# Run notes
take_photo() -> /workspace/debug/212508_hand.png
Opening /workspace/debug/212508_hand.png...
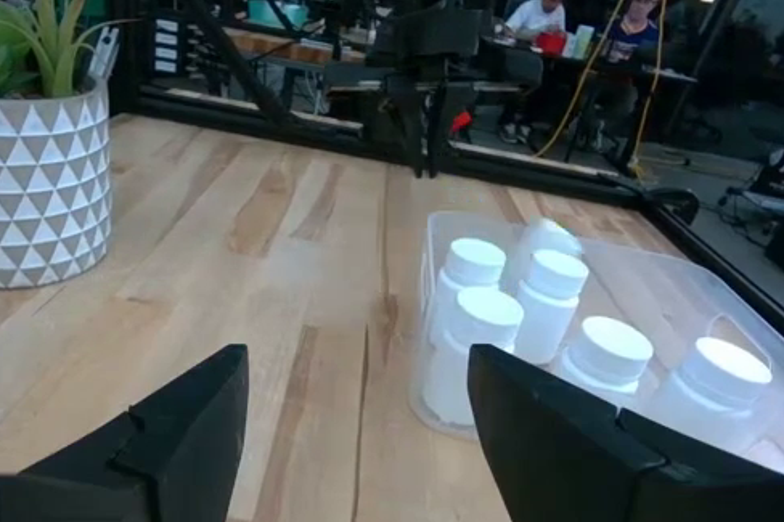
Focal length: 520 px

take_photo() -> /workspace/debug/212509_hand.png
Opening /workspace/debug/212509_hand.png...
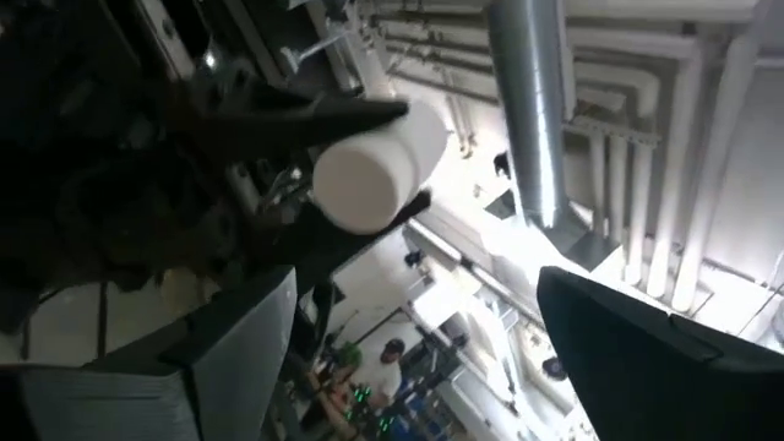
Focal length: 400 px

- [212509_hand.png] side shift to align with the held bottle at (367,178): 0.019 meters to the left
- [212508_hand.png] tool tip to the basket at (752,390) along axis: 0.124 meters
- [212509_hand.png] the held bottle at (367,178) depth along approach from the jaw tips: 0.045 meters
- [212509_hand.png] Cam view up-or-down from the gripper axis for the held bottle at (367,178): Up
